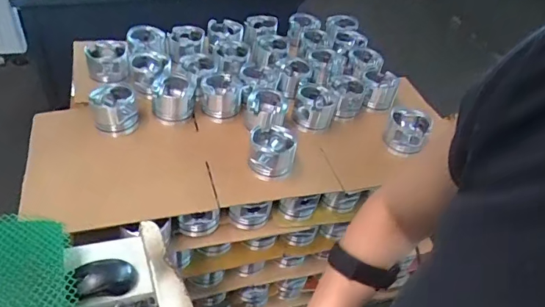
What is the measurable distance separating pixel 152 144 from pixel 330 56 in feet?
2.309

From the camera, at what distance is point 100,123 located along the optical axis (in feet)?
3.698

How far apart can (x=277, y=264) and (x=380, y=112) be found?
0.563m

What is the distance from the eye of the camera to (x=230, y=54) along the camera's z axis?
1.408 meters

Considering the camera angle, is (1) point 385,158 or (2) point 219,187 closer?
(2) point 219,187

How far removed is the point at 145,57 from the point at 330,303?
1014 millimetres

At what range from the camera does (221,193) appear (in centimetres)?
101.2

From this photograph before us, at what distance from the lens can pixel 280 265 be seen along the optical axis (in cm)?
124.8

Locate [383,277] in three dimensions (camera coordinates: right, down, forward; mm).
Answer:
(115, 130, 459)

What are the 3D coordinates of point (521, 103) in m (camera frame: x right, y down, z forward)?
(0.135, -0.027, 0.240)

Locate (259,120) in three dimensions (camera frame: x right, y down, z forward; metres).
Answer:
(-0.033, -0.085, 1.120)

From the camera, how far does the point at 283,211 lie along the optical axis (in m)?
1.107

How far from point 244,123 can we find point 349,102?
0.331m

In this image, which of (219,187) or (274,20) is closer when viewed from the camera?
(219,187)

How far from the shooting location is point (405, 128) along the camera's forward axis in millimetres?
1225

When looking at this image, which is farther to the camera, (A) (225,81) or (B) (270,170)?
(A) (225,81)

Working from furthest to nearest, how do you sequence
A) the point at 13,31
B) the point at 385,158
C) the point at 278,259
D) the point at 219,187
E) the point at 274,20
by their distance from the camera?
the point at 13,31 > the point at 274,20 > the point at 385,158 > the point at 278,259 > the point at 219,187

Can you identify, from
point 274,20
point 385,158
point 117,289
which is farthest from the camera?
point 274,20

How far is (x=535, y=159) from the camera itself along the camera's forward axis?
0.230m

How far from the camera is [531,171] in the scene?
23.0cm

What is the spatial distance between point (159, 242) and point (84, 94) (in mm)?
656

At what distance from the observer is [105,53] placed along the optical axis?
125.1 centimetres

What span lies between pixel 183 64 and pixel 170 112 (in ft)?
0.725
